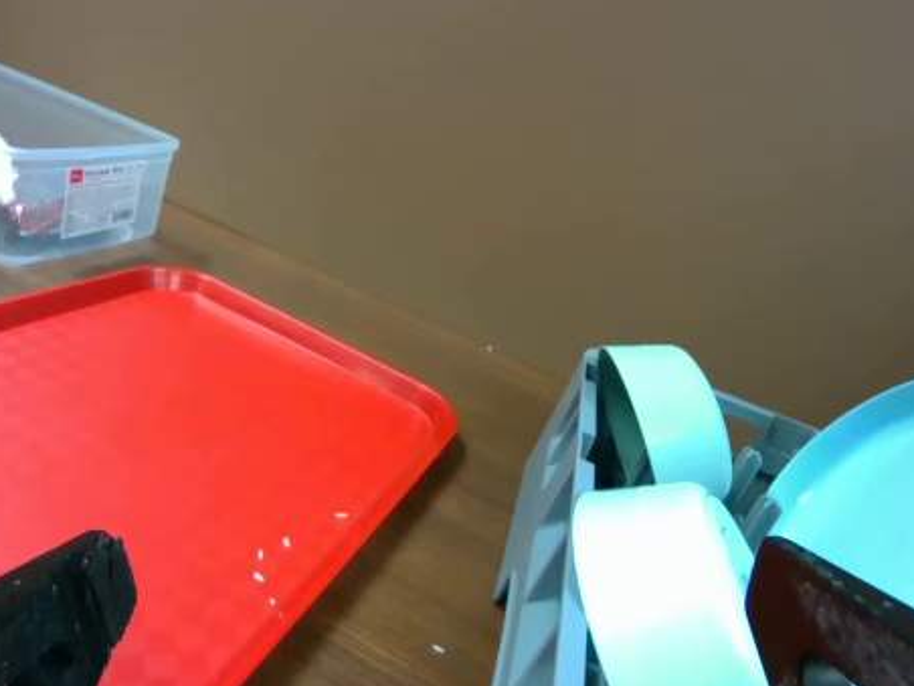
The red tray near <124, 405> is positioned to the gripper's left.
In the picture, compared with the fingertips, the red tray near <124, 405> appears higher.
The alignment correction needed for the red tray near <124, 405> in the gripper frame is 19.3 centimeters to the left and 14.0 centimeters down.
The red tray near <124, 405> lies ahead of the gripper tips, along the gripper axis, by 27.2 centimeters.
